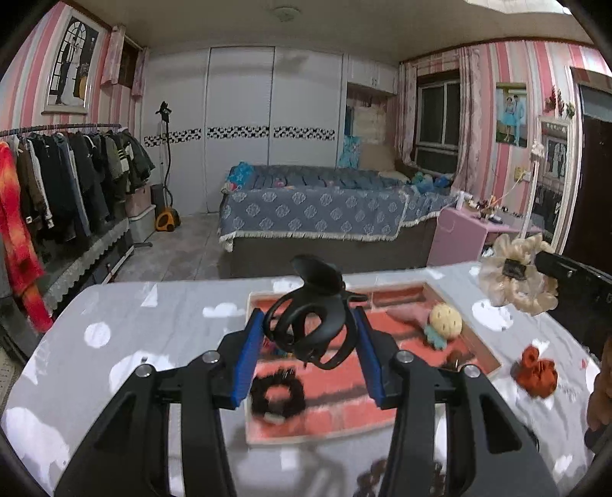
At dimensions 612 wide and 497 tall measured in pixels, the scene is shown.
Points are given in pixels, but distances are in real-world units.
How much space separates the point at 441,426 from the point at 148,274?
2195mm

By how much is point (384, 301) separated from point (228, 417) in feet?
1.05

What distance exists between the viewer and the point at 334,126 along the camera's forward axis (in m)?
3.12

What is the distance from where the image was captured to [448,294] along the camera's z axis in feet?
1.37

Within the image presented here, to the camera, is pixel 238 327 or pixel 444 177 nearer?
pixel 238 327

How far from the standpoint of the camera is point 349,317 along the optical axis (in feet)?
0.37

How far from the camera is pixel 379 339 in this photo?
86 mm

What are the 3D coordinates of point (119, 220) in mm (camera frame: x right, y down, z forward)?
(-1857, -300, 1786)

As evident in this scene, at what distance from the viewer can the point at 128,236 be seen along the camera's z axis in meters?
1.95

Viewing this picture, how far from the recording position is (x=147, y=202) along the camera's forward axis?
238.3 centimetres

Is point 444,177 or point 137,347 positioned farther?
point 444,177

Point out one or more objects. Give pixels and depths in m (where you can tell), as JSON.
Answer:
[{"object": "orange scrunchie", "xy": [536, 373]}, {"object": "cloud-print cloth", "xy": [114, 344], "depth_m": 0.249}, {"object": "yellow plush charm", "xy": [445, 321], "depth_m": 0.300}, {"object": "tray", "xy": [493, 363], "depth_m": 0.226}, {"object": "fuzzy black hair tie", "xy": [277, 395]}]

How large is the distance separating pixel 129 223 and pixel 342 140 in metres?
3.06

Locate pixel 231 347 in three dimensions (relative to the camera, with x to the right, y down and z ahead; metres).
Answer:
(-0.029, 0.037, 0.081)

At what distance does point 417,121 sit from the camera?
2.91m

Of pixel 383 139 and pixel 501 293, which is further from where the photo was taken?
pixel 383 139

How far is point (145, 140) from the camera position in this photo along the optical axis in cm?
252.9

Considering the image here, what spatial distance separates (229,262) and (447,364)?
78.49 inches
